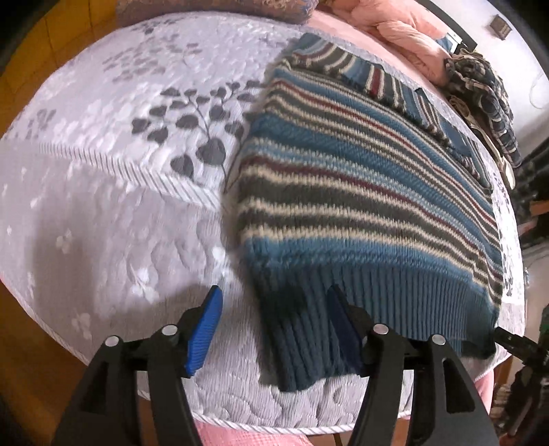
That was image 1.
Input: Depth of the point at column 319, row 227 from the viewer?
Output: around 15.4cm
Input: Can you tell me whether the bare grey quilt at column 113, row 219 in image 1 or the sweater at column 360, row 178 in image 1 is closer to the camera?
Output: the bare grey quilt
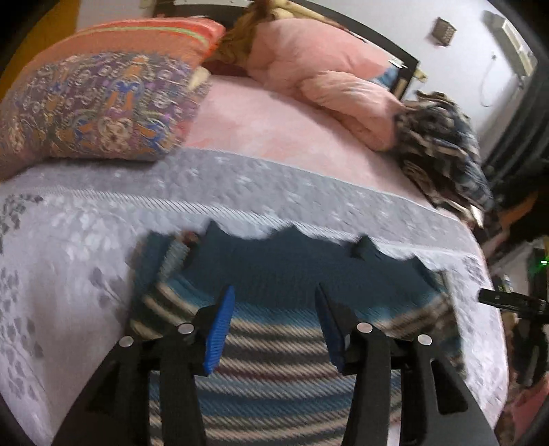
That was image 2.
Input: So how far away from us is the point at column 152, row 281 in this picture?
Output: around 18.9cm
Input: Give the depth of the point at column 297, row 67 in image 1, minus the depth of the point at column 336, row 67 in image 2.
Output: -33.6cm
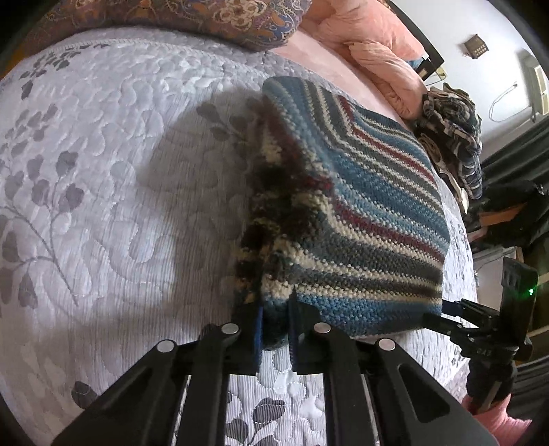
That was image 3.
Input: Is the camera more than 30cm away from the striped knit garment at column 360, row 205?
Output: no
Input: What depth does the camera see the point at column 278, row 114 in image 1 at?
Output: around 17.5cm
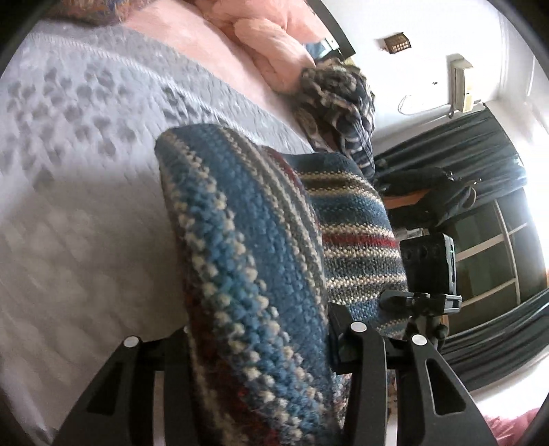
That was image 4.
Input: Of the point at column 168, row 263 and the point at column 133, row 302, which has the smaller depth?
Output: the point at column 133, row 302
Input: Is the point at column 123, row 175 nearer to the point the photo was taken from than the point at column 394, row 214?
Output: yes
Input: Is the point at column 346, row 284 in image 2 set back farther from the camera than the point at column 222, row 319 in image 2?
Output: yes
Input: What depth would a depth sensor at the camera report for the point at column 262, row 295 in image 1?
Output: around 13.0cm
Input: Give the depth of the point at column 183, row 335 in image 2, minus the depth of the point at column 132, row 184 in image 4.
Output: -9.1cm
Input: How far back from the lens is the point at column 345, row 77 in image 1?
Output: around 23.4cm
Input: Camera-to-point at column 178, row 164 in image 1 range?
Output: around 14.9cm
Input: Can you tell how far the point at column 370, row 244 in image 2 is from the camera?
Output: around 31.3cm
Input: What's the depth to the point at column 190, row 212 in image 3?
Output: around 13.7cm
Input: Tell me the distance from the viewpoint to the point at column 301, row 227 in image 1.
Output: around 15.1cm
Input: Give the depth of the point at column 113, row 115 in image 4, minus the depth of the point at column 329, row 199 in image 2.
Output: -22.5cm
